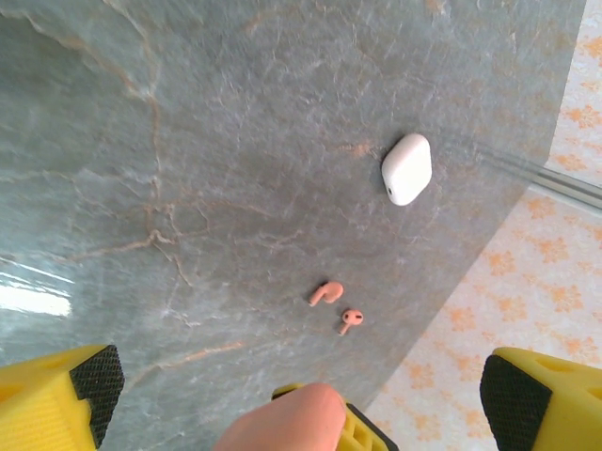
Q: Is the surface at <63, 267> further back in the scene than the surface at <534, 348>?
A: no
Q: Depth to the surface at <356, 220>, please. [cm]
A: 30.4
Q: Out of the surface at <94, 258> and the surface at <541, 331>, which one is the farther away?
A: surface at <541, 331>
Q: What's the as-the-crow-flies distance from the surface at <541, 331> to the surface at <427, 44> (cm)?
A: 65.3
Q: Is the surface at <254, 68> farther from the camera than the surface at <427, 44>, or is it the other way around?
A: surface at <427, 44>
Q: Please compute the straight-line distance between the surface at <254, 68> and the surface at <94, 258>. [cm]
A: 11.1
